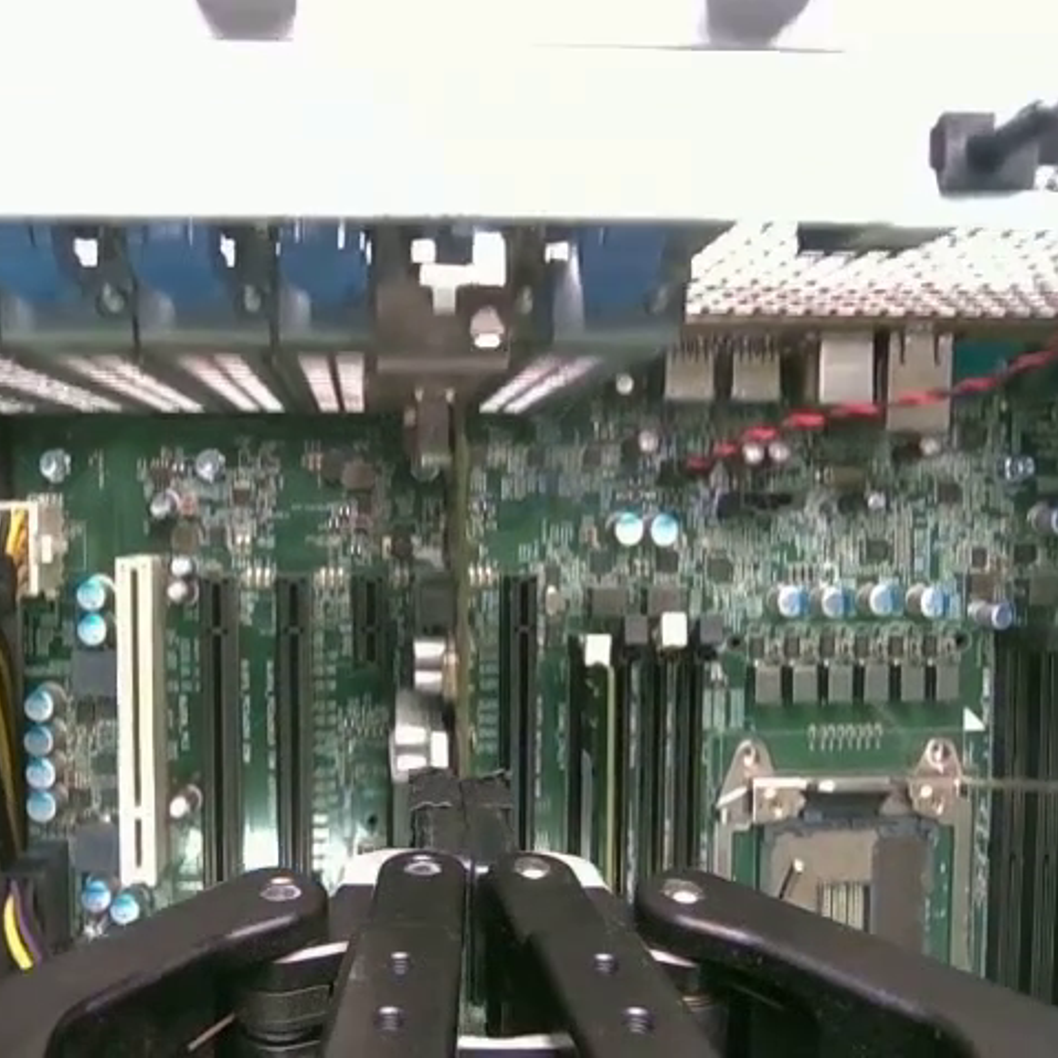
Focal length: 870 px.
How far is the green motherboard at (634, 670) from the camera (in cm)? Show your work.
True span ≈ 27.3 cm
Edges: (25, 670), (995, 670)
Span in the image = 995 - 25 = 970 px
Distance from the camera = focal length * true span / span in the image = 870 * 27.3 / 970 = 24.5 cm
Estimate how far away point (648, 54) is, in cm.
8.9
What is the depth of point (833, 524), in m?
0.244
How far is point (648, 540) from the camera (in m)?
0.241
